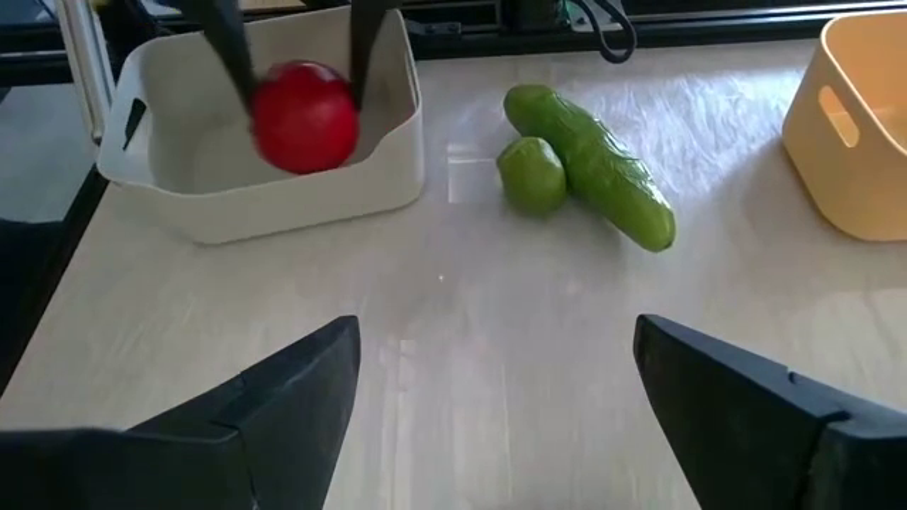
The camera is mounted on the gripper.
Per the wrist feed, pointing the jaws at the red tomato needs a move up.
The planar move that aligns the end effector with the basket located at (180, 157) is 23.8 centimeters to the left and 0.0 centimeters up.
Seen from the wrist camera, the cucumber located at (610, 177) is offset from the fingertips by 8.5 centimeters to the right.
With respect to the fingers, the red tomato is located on the left.
